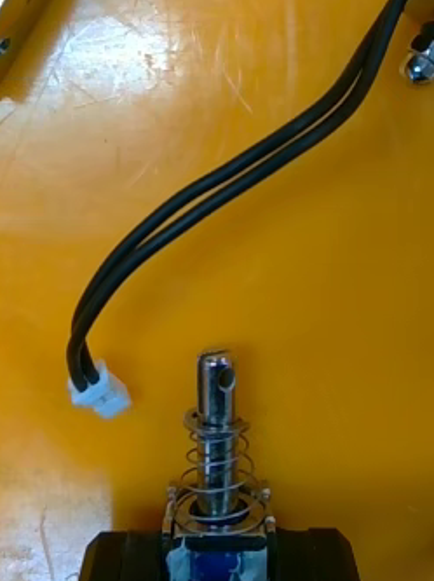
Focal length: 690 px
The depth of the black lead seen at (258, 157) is 7 centimeters.
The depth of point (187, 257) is 10 centimeters.
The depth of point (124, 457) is 11 centimeters.
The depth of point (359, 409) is 10 centimeters.
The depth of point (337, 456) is 10 centimeters.
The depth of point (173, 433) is 11 centimeters.
